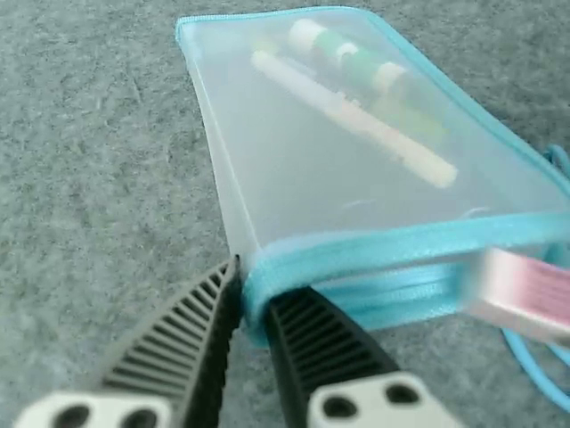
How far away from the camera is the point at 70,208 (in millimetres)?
210

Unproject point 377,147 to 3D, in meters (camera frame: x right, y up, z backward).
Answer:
(0.047, 0.037, -0.206)

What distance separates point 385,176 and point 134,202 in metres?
0.128

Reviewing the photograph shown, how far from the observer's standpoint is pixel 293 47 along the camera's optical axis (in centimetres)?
24.8

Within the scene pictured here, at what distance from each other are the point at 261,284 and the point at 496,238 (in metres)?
0.082

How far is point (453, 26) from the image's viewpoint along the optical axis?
238 mm

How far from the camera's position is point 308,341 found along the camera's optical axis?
0.314 ft

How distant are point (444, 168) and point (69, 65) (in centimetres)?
22.9

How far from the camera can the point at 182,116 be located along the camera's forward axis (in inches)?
9.00

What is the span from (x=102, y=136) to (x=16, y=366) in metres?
0.123

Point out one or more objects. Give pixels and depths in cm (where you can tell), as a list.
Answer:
- green-and-white stick (352, 58): 23.9 cm
- pouch (356, 170): 19.8 cm
- white pen (356, 119): 21.6 cm
- eraser (522, 290)

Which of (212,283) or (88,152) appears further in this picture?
(88,152)

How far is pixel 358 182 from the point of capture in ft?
0.637

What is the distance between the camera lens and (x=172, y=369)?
87 mm

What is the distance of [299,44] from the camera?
0.815 ft

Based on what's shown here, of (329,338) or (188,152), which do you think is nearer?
(329,338)

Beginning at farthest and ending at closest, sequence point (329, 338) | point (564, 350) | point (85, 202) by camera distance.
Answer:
point (85, 202), point (564, 350), point (329, 338)

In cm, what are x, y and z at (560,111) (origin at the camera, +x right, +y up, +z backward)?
(14.5, 5.8, -21.1)
